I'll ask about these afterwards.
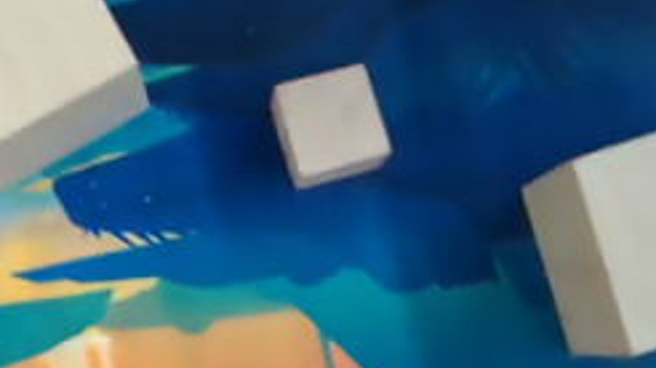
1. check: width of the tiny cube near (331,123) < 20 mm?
No
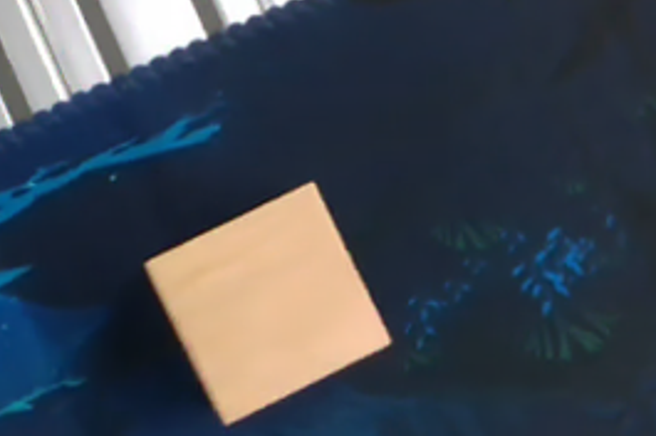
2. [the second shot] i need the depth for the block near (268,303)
Maybe 361 mm.
